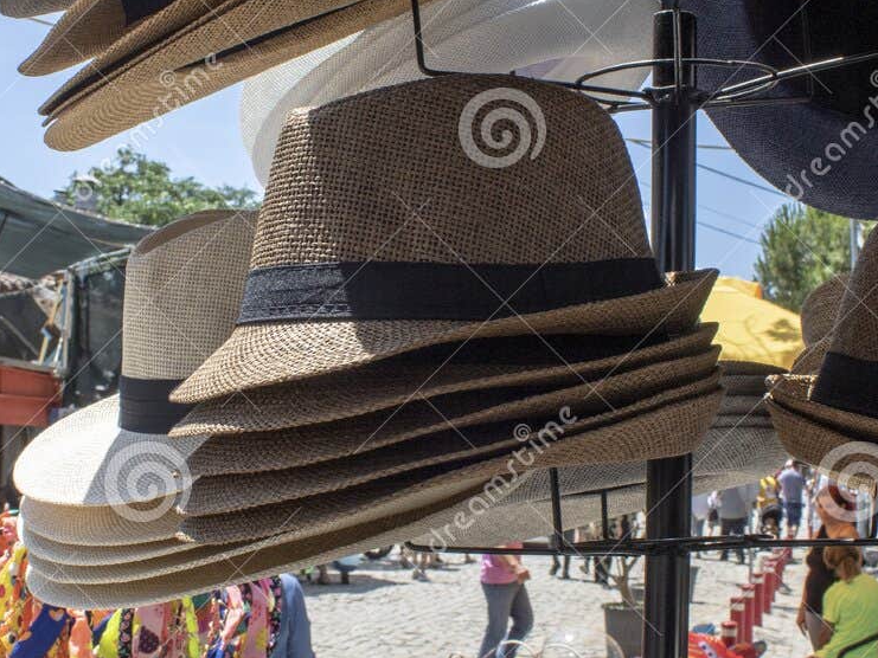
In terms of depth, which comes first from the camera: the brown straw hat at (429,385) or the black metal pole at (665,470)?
The brown straw hat.
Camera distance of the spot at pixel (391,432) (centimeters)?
The depth is 73.6 centimeters.
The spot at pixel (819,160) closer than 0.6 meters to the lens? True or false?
False
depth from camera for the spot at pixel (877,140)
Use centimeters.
Looks like 102.0 centimeters.
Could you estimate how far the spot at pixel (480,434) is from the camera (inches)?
29.3 inches, roughly.
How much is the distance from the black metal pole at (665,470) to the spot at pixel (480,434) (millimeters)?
Roughly 188 millimeters.
